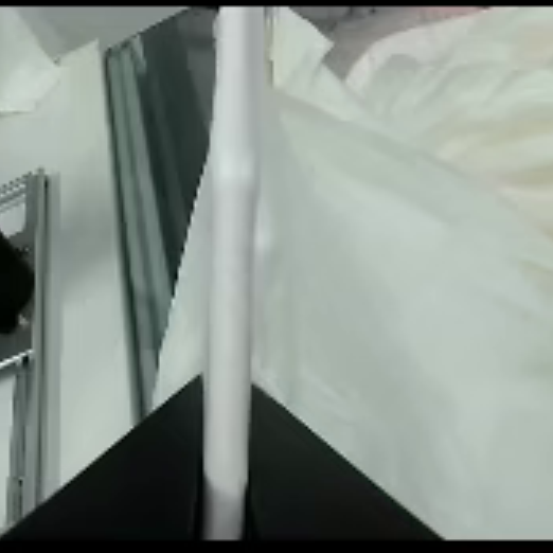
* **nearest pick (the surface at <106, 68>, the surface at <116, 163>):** The surface at <116, 163>
